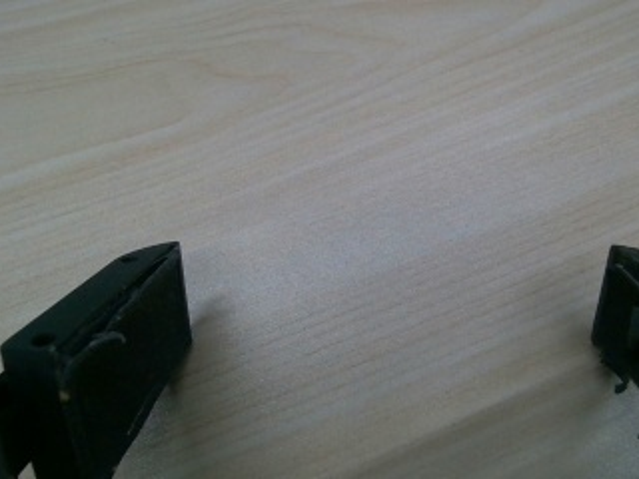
How far is pixel (x=638, y=366) from me, looking through this camera? (Unit: m) Roughly is fine.
Answer:
0.07 metres
Looking at this photo, would you say pixel (x=140, y=214) is nearer to the camera than pixel (x=130, y=38)? Answer yes or no.
Answer:
yes
How much is the distance from pixel (x=130, y=38) to pixel (x=140, y=214)? (Unit: m) Roughly is fine.
Answer:
0.07 metres
Determine the distance from pixel (x=498, y=74) to pixel (x=284, y=60). (Unit: m) Roughly is fine.
Answer:
0.07 metres
From where this photo was taken, how far away is pixel (x=498, y=74)? (Unit: m) Roughly is fine.
Answer:
0.13 metres
